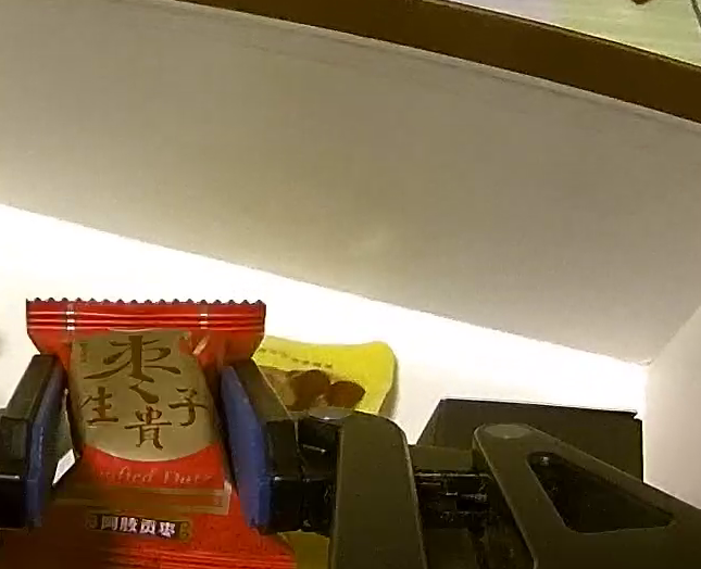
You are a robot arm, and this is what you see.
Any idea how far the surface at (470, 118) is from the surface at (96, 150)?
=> That's roughly 10.7 centimeters.
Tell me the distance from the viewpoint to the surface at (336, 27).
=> 16.9 centimeters, roughly.
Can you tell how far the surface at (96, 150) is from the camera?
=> Roughly 22.0 centimeters.
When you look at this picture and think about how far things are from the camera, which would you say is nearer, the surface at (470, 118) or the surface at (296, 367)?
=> The surface at (470, 118).
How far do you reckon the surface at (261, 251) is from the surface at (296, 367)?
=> Approximately 3.8 centimeters.
